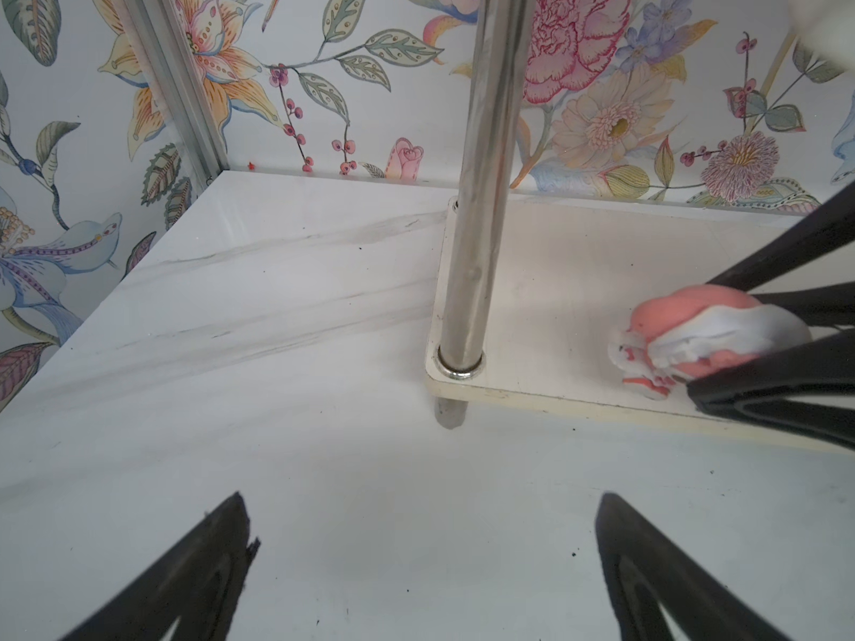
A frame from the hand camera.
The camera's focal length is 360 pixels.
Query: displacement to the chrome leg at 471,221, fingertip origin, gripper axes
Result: Right 19 mm, up 53 mm, forward 83 mm.
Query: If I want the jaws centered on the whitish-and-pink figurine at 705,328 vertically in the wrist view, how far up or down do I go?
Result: Up 29 mm.
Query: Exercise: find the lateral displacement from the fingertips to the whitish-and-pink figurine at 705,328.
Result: Right 94 mm.
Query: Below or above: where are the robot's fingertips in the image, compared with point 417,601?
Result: Above.
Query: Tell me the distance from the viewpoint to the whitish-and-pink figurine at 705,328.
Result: Approximately 120 mm.
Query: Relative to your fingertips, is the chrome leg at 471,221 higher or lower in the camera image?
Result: Higher.
